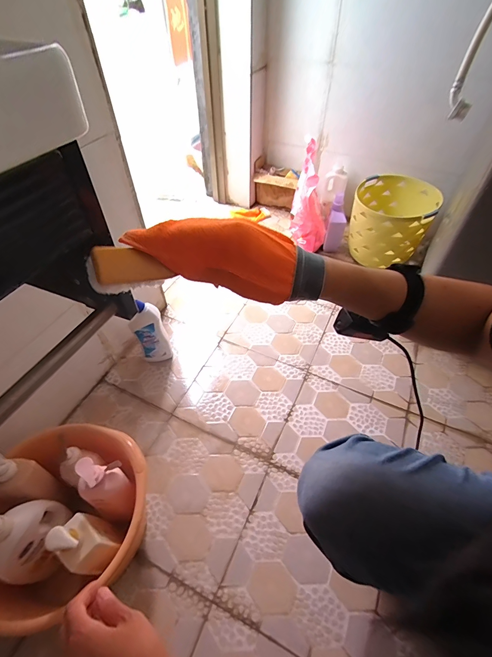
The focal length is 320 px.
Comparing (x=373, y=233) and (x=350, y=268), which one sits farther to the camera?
(x=373, y=233)

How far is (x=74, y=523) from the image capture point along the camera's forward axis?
1.826ft

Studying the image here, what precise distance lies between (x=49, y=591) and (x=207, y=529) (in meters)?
0.326

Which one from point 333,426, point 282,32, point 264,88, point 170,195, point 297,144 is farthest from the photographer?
point 170,195

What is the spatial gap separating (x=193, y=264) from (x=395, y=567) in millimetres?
390

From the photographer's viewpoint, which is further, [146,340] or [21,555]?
[146,340]

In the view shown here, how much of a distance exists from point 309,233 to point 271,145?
498mm

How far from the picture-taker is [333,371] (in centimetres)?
101.7

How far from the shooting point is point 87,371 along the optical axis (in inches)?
38.03

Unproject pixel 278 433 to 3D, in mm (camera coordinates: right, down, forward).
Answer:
(90, 291, 892)

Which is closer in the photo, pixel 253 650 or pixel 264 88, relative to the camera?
pixel 253 650

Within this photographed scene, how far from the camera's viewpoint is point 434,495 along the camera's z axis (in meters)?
0.387

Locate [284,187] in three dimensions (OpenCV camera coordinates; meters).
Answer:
(0.181, -0.655, 1.495)

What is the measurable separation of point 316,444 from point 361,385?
0.806 feet

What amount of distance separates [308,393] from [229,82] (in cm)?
120.9

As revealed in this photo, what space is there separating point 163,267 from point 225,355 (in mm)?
761

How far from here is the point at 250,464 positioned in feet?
2.758

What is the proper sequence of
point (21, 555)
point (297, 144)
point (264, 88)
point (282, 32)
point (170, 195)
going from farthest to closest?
1. point (170, 195)
2. point (297, 144)
3. point (264, 88)
4. point (282, 32)
5. point (21, 555)

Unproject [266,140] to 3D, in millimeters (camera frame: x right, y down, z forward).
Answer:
(95, -860, 1468)

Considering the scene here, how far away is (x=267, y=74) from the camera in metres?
1.260

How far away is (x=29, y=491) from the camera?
62.8 cm

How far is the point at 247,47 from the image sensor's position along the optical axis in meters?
1.139

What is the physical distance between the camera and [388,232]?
1151mm
